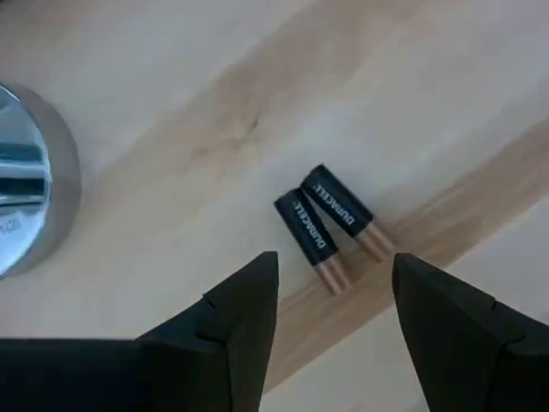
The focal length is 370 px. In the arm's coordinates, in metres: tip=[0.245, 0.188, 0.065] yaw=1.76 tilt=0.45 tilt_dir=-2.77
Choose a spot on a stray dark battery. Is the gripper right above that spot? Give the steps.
Stray dark battery: at (303, 222)
Spot straight below the gripper: (337, 265)
Offset right in the picture: about -0.014 m
Offset up in the picture: about 0.018 m
Picture right, in the arm's axes = (cos(yaw), sin(yaw)) = (cos(1.76), sin(1.76)) = (-0.188, 0.982)
Picture up, in the arm's axes = (-sin(yaw), cos(yaw)) = (-0.982, -0.188)
Move = offset right * picture right + offset up * picture up = -0.014 * (-0.188, 0.982) + 0.018 * (-0.982, -0.188) = (-0.015, -0.017) m
Target = tip + move = (0.245, 0.188) + (-0.015, -0.017) = (0.230, 0.171) m
Distance to move = sqrt((-0.015)^2 + (-0.017)^2) = 0.023 m
Lined up (within 0.02 m)? 0.023 >= 0.02, so no
